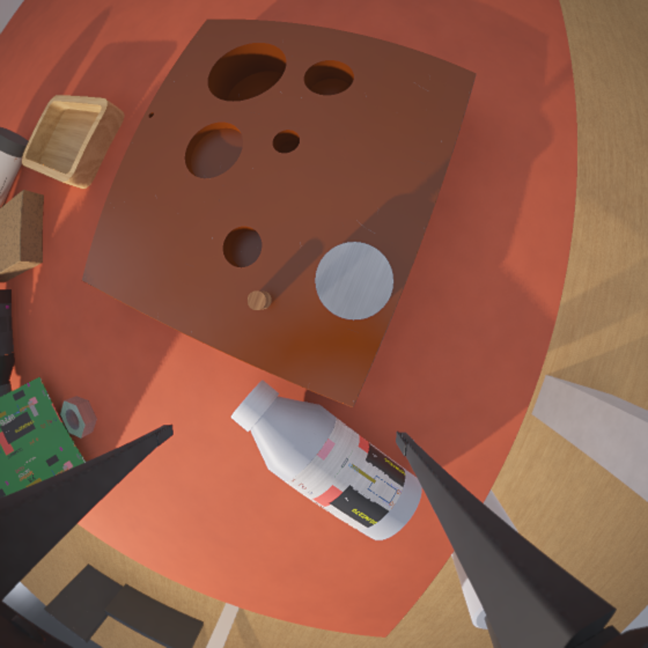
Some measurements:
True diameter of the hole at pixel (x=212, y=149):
4 cm
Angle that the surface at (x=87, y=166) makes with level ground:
90°
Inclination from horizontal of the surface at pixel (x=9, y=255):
0°
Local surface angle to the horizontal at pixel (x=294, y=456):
7°
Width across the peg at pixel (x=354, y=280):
4 cm
